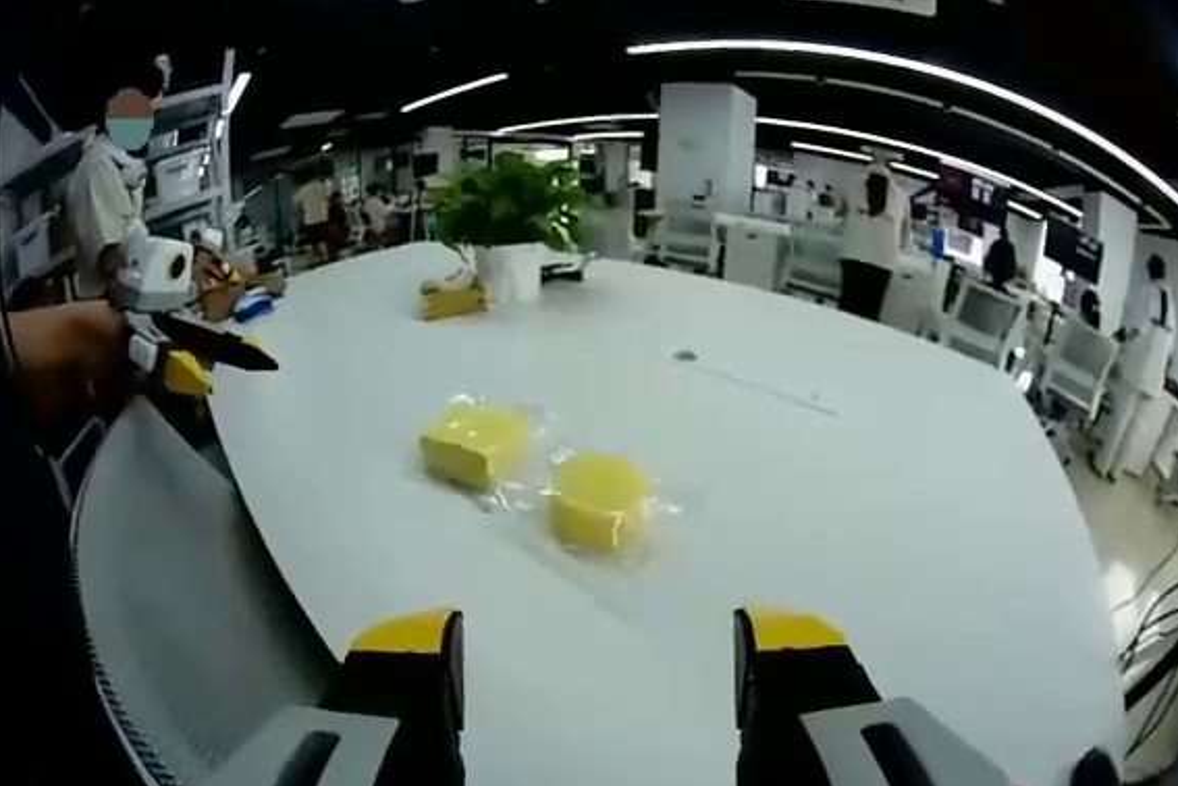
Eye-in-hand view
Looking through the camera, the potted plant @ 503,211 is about 29.4 inches away.
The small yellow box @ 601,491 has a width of 2.9 inches.
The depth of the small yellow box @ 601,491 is 13.3 inches.
